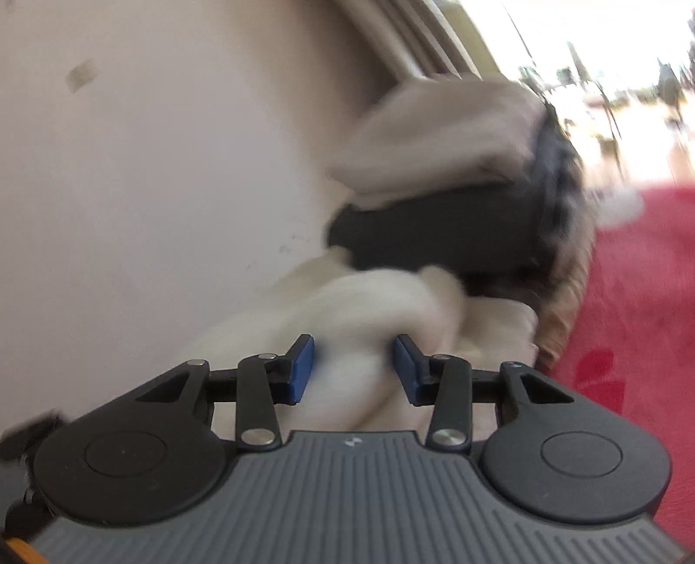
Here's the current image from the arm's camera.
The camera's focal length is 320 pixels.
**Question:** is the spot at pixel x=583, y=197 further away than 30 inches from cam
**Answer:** nope

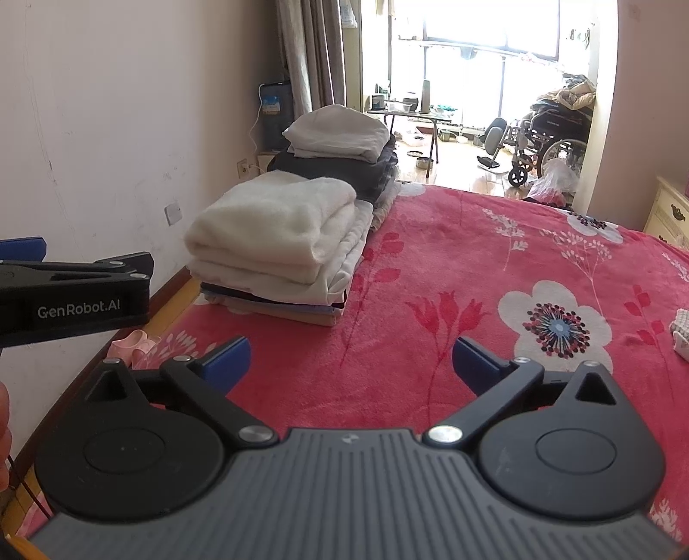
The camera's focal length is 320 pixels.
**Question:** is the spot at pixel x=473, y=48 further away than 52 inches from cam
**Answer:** yep

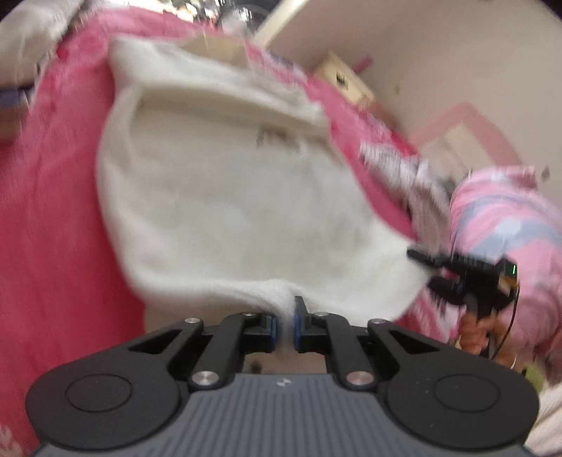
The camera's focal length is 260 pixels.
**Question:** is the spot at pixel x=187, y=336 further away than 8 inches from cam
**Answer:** nope

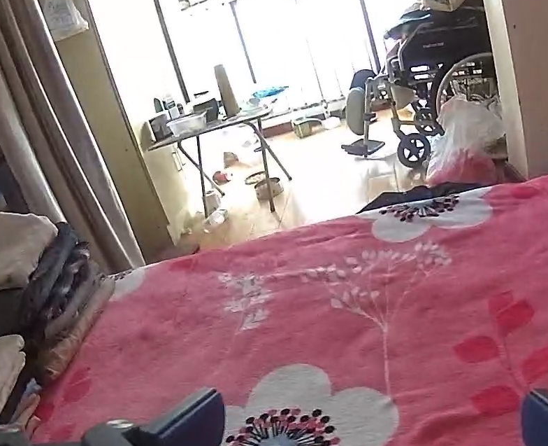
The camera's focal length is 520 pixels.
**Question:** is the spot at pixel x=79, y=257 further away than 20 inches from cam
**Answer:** yep

